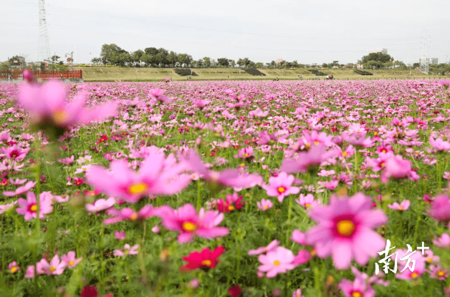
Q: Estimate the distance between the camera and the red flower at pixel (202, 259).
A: 37.5 cm
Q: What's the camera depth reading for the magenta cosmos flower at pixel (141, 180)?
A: 28.5 cm
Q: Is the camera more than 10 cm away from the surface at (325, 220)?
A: Yes
